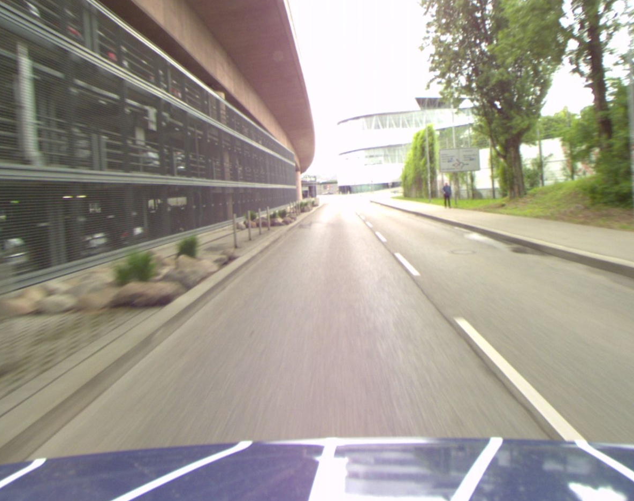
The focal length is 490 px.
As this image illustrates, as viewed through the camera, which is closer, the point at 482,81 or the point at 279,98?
the point at 482,81

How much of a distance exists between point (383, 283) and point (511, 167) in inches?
819

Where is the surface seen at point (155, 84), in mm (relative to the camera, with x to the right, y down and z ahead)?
(-4781, -4912, 14144)

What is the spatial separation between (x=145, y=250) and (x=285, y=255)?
12.0 ft

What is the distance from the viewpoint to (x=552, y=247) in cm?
1148

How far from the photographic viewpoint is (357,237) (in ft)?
57.4

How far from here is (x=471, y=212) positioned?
27118 mm

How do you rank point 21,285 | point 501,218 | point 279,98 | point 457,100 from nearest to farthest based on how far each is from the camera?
point 21,285 → point 501,218 → point 457,100 → point 279,98

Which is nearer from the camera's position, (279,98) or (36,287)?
(36,287)

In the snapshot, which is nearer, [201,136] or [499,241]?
[499,241]

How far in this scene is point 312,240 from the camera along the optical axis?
17042mm

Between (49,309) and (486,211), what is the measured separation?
77.8 feet

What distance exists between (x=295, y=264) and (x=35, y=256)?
530 centimetres

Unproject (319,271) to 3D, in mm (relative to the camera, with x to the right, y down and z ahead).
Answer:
(60, 414, 10470)

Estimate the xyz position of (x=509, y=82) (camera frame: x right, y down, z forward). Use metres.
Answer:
(10.18, -8.88, 24.58)

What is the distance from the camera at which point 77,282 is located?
976cm

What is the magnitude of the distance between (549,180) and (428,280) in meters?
27.7

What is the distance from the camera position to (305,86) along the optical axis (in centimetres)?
3852

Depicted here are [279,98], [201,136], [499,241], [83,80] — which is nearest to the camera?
[83,80]

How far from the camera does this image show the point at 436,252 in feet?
41.9

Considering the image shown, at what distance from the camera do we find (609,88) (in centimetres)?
1668

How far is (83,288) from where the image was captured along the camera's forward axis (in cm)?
846

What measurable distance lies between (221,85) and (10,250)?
65.8ft
